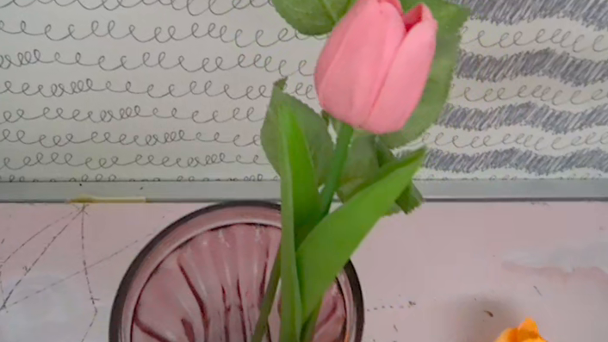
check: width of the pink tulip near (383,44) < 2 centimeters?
No
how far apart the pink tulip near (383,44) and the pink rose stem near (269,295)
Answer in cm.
About 12.6 centimeters
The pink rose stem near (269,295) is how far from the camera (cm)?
About 25.4 centimeters
